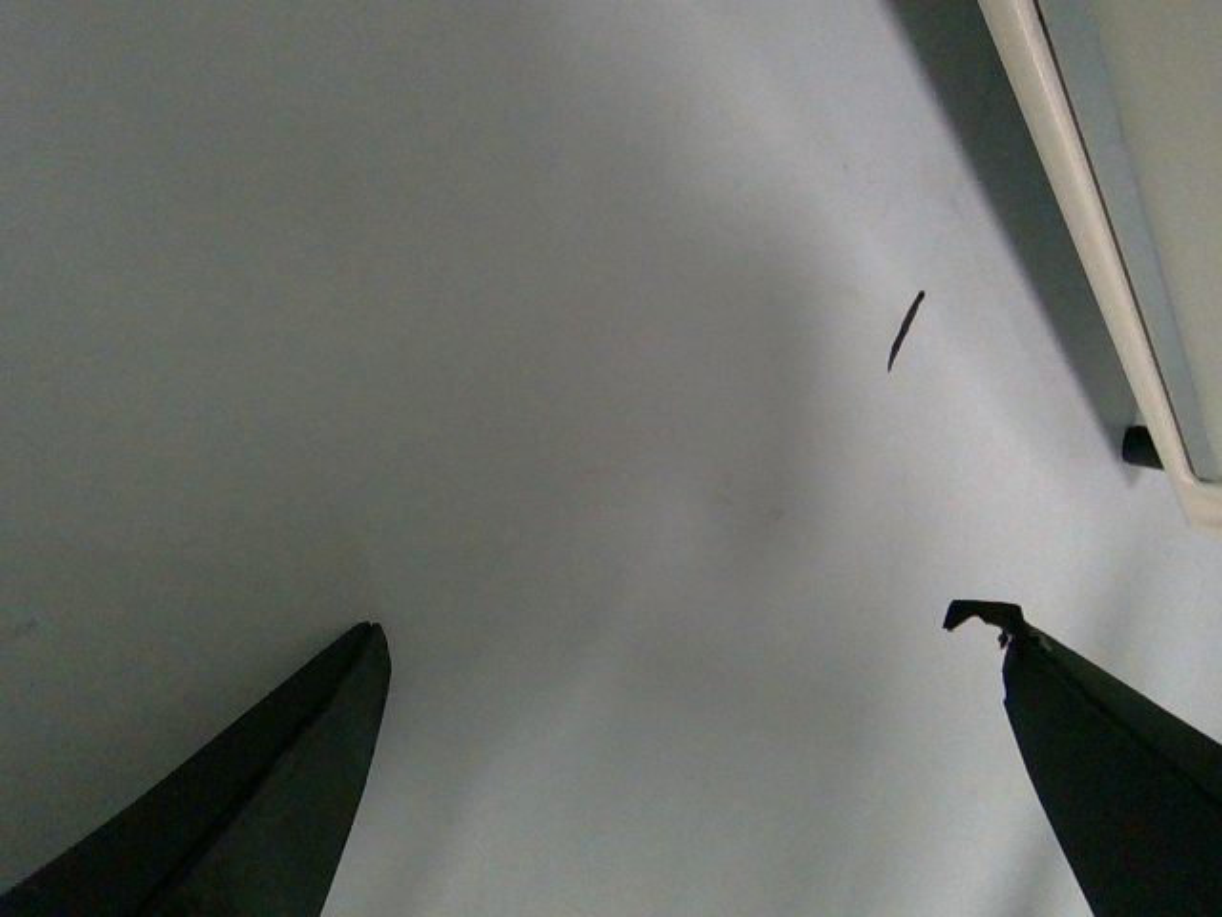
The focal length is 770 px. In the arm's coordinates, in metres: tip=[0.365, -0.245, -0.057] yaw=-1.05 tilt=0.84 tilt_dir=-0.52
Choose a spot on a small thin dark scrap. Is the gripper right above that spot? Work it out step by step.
Small thin dark scrap: at (913, 306)
Spot straight below the gripper: (546, 585)
Error right in the picture ~ 0.106 m
Error up in the picture ~ 0.051 m
Picture right, in the arm's axes = (cos(yaw), sin(yaw)) = (cos(-1.05), sin(-1.05)) = (0.498, -0.867)
Picture up, in the arm's axes = (-sin(yaw), cos(yaw)) = (0.867, 0.498)
Move = error right * picture right + error up * picture up = 0.106 * (0.498, -0.867) + 0.051 * (0.867, 0.498) = (0.097, -0.067) m
Target = tip + move = (0.365, -0.245) + (0.097, -0.067) = (0.462, -0.312) m
Length of the move = sqrt(0.097**2 + (-0.067)**2) = 0.118 m
Lined up (within 0.02 m)? 0.118 >= 0.02, so no
